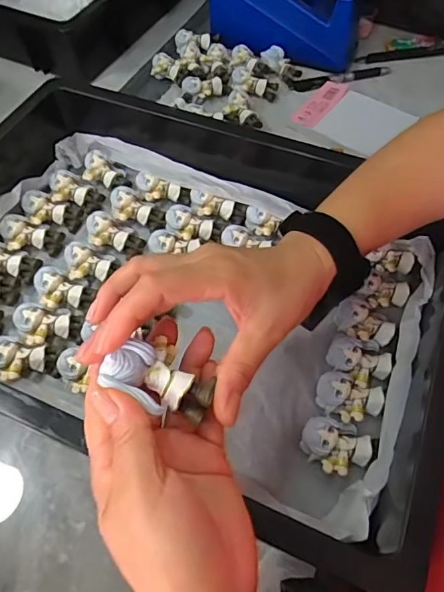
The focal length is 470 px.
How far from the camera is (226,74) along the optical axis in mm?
569

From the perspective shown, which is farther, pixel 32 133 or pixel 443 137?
pixel 32 133

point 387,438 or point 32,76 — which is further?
point 32,76

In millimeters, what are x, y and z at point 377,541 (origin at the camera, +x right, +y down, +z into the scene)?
(103, 161, 317)

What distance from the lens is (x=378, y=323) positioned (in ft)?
1.28

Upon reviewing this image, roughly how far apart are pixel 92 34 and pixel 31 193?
24.4cm

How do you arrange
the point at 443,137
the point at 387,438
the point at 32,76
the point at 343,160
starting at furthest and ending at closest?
the point at 32,76, the point at 343,160, the point at 387,438, the point at 443,137

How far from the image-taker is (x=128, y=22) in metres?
0.60

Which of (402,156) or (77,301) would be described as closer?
(402,156)

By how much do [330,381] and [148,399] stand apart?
0.17 m

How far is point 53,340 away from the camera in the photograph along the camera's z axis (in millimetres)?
426

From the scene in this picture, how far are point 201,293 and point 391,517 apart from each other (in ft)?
0.68

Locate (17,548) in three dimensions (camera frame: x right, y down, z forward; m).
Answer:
(-0.143, 0.176, 0.355)

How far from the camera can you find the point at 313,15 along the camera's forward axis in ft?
1.73

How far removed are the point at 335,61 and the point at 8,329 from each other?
47.5cm

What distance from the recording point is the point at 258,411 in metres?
0.39

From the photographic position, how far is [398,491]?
1.073ft

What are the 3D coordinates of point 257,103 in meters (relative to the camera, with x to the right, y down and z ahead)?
(0.044, -0.237, 0.556)

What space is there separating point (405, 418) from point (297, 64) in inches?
17.83

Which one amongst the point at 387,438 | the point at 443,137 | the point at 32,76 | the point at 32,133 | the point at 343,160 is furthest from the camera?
the point at 32,76

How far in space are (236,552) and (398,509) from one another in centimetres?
14.8

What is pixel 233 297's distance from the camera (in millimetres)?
265

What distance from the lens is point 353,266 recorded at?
321 mm
